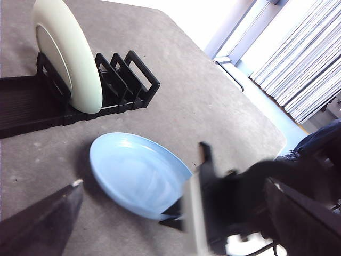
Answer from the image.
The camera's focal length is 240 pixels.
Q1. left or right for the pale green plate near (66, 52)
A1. Left

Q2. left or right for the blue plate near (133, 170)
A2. Left

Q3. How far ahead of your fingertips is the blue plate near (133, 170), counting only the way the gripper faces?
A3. 286 mm

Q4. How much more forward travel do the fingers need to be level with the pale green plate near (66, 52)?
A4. 247 mm

